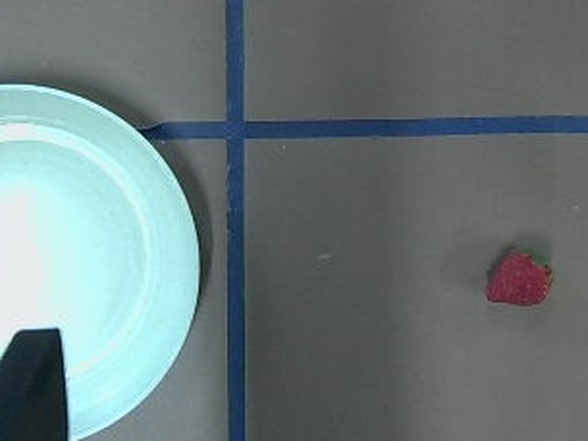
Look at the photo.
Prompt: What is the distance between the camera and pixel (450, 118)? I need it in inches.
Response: 20.3 inches

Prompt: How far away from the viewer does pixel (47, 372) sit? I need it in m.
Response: 0.134 metres

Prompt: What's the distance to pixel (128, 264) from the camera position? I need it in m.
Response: 0.506 metres

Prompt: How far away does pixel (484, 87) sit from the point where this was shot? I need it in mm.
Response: 514 millimetres

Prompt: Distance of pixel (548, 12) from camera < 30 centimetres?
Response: nope

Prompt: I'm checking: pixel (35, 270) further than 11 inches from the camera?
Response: yep

